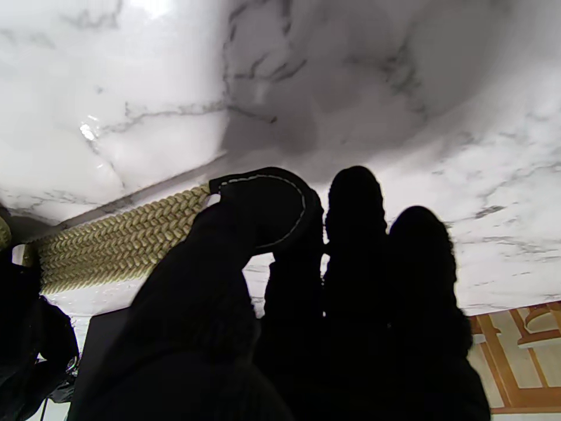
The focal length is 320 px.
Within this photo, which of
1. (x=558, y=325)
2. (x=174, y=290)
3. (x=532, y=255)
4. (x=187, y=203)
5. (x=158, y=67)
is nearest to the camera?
(x=174, y=290)

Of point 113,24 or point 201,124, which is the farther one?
point 201,124

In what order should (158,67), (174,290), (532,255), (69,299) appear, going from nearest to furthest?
(174,290) → (158,67) → (532,255) → (69,299)

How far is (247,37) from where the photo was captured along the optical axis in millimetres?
85

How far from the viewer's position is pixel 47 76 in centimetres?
9.4

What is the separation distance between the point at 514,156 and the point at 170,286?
5.44 inches

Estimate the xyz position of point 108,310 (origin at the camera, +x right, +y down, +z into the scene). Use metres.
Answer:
(-0.185, 0.108, 0.342)

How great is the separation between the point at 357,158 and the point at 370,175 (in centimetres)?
2.5

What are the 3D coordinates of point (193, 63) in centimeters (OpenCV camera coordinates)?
(-2.4, -4.1, 9.1)

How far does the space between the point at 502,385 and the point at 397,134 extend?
1.729 ft

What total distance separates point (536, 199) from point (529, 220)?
2.6cm

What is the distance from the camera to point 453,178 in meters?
0.140

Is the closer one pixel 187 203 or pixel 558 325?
pixel 187 203

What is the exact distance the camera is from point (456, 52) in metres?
0.089

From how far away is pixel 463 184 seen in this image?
0.145 metres

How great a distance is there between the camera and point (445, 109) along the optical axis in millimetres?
106

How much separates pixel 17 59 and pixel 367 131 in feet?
0.352

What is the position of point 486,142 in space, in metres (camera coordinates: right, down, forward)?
(0.079, -0.026, 0.121)

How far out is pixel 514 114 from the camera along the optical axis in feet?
0.357

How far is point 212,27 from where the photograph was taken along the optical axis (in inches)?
3.27

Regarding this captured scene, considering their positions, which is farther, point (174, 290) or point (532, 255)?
point (532, 255)

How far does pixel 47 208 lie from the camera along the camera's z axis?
15.8 cm

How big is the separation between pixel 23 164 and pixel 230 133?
0.085 metres
